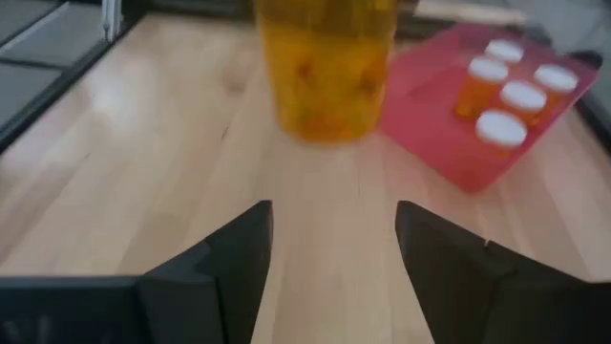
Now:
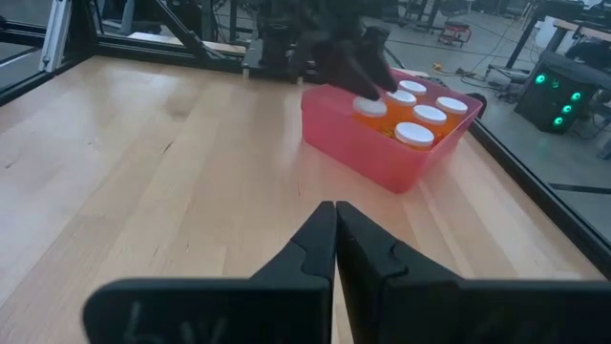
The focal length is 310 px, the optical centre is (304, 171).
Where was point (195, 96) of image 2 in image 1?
[251, 61]
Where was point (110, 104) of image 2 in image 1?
[168, 78]
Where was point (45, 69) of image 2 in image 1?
[106, 37]
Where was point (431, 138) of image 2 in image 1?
[522, 136]
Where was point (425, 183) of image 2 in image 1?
[504, 180]
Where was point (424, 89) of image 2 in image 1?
[520, 54]
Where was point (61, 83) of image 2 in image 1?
[122, 53]
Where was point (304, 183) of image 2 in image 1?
[366, 178]
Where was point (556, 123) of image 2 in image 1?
out of view
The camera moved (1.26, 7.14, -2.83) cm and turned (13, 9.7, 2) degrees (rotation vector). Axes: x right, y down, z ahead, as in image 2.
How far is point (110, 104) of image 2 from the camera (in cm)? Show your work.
Same point in image 1: (168, 78)
Lens distortion: small
Without the rotation = (168, 78) rotated by (-13, -9.7, -2) degrees = (105, 152)
Disparity in y = 152 − 104 = 48 px
Pixels from centre = 152 − 171 = -19 px
Depth = (focal length × move down − pixels from centre × move ahead) / disparity = (310 × 7.14 − (-19) × (-2.83)) / 48 = (2213.4 − 53.77) / 48 = 2159.63 / 48 = 45.0 cm
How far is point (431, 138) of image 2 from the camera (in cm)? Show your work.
Same point in image 1: (522, 136)
Lens distortion: small
Without the rotation = (522, 136) rotated by (-13, -9.7, -2) degrees = (451, 201)
Disparity in y = 201 − 138 = 63 px
Pixels from centre = 201 − 171 = 30 px
Depth = (focal length × move down − pixels from centre × move ahead) / disparity = (310 × 7.14 − 30 × (-2.83)) / 63 = (2213.4 − (-84.9)) / 63 = 2298.3 / 63 = 36.5 cm
